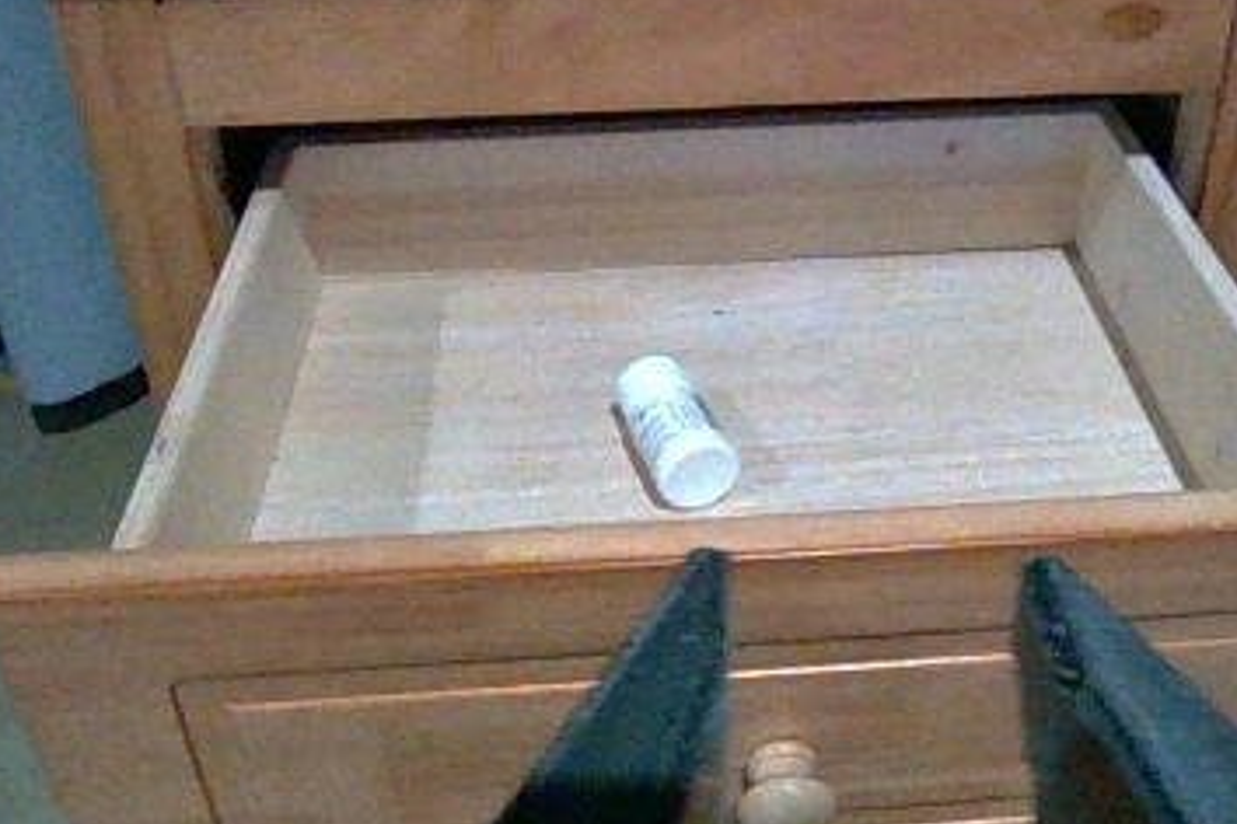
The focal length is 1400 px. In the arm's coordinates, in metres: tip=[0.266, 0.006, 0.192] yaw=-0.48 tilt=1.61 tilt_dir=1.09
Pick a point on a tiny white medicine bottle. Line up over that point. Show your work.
Tiny white medicine bottle: pixel (676, 431)
Spot straight below the gripper: below the picture
Error right in the picture ≈ -0.026 m
Error up in the picture ≈ 0.314 m
Picture right, in the arm's axes = (cos(yaw), sin(yaw)) = (cos(-0.48), sin(-0.48)) = (0.887, -0.462)
Picture up, in the arm's axes = (-sin(yaw), cos(yaw)) = (0.462, 0.887)
Move = error right × picture right + error up × picture up = -0.026 × (0.887, -0.462) + 0.314 × (0.462, 0.887) = (0.122, 0.291) m
New position = tip + move = (0.266, 0.006) + (0.122, 0.291) = (0.388, 0.297) m
Length of the move = √(0.122² + 0.291²) = 0.316 m
Already lined up (within 0.02 m)? 0.316 ≥ 0.02, so no
